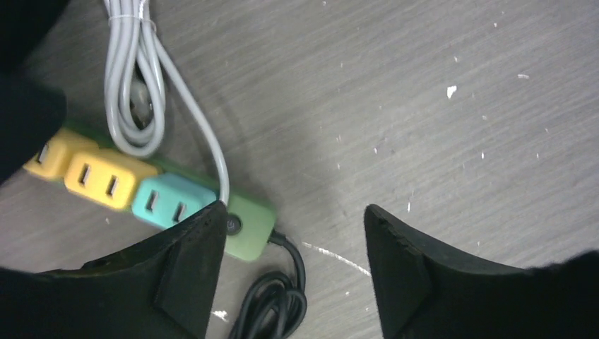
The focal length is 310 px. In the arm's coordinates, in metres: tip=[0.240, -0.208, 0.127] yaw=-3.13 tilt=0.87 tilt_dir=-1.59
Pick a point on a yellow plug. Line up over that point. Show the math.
Yellow plug: pixel (104, 176)
Spot straight below the gripper: (291, 191)
Offset right in the image ≈ -0.114 m
Offset up in the image ≈ 0.015 m
Image right, in the arm's axes = (cos(yaw), sin(yaw)) = (cos(-3.13), sin(-3.13)) = (-1.000, -0.012)
Image up, in the arm's axes = (-sin(yaw), cos(yaw)) = (0.012, -1.000)
Move = offset right × image right + offset up × image up = -0.114 × (-1.000, -0.012) + 0.015 × (0.012, -1.000) = (0.114, -0.014) m
New position = tip + move = (0.240, -0.208) + (0.114, -0.014) = (0.354, -0.222) m
Length of the move = √(0.114² + (-0.014)²) = 0.115 m
Lined up before the move (within 0.02 m)? 0.115 ≥ 0.02, so no
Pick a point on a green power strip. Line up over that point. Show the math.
Green power strip: pixel (254, 212)
Spot straight below the gripper: (291, 191)
Offset right in the image ≈ -0.029 m
Offset up in the image ≈ -0.014 m
Image right, in the arm's axes = (cos(yaw), sin(yaw)) = (cos(-3.13), sin(-3.13)) = (-1.000, -0.012)
Image up, in the arm's axes = (-sin(yaw), cos(yaw)) = (0.012, -1.000)
Move = offset right × image right + offset up × image up = -0.029 × (-1.000, -0.012) + (-0.014) × (0.012, -1.000) = (0.029, 0.014) m
New position = tip + move = (0.240, -0.208) + (0.029, 0.014) = (0.269, -0.194) m
Length of the move = √(0.029² + 0.014²) = 0.032 m
Lined up before the move (within 0.02 m)? 0.032 ≥ 0.02, so no
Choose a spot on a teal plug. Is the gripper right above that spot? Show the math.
Teal plug: pixel (171, 197)
Spot straight below the gripper: (291, 191)
Offset right in the image ≈ -0.074 m
Offset up in the image ≈ 0.002 m
Image right, in the arm's axes = (cos(yaw), sin(yaw)) = (cos(-3.13), sin(-3.13)) = (-1.000, -0.012)
Image up, in the arm's axes = (-sin(yaw), cos(yaw)) = (0.012, -1.000)
Move = offset right × image right + offset up × image up = -0.074 × (-1.000, -0.012) + 0.002 × (0.012, -1.000) = (0.074, -0.001) m
New position = tip + move = (0.240, -0.208) + (0.074, -0.001) = (0.314, -0.209) m
Length of the move = √(0.074² + (-0.001)²) = 0.074 m
Lined up (within 0.02 m)? 0.074 ≥ 0.02, so no
